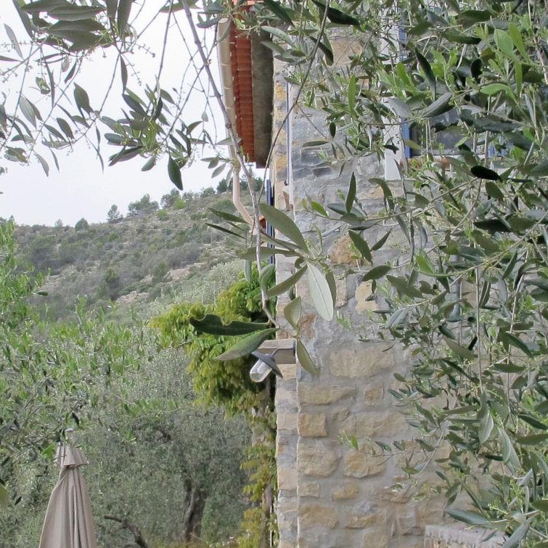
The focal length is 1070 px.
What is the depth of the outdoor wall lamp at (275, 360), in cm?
664.1
